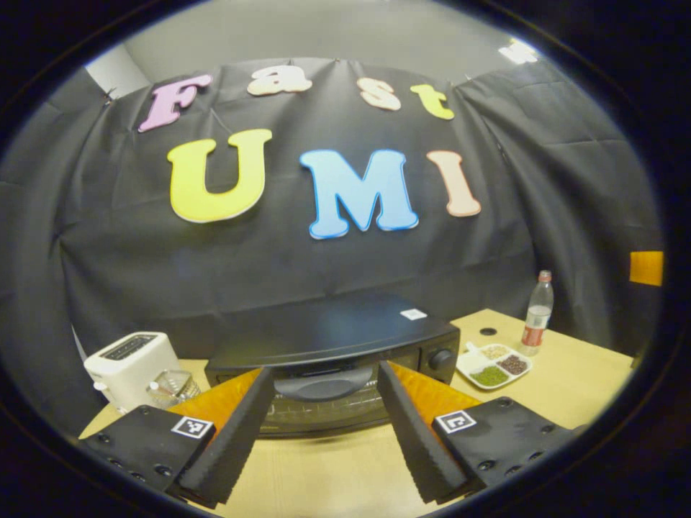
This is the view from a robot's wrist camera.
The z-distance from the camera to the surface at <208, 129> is 59 centimetres.
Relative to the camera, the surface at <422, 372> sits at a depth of 29 centimetres.
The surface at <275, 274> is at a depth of 64 centimetres.
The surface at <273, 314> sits 45 centimetres from the camera.
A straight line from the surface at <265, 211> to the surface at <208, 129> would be 44 centimetres long.
